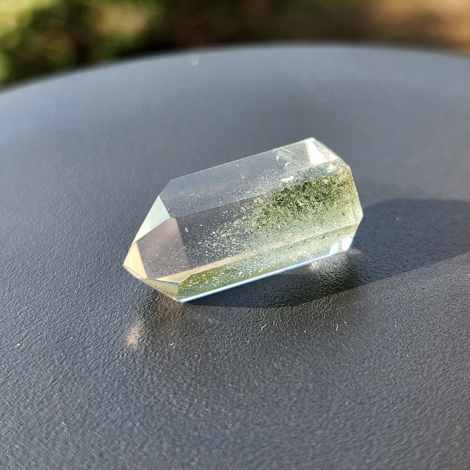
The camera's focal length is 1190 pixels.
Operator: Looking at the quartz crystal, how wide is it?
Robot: 1.7 cm.
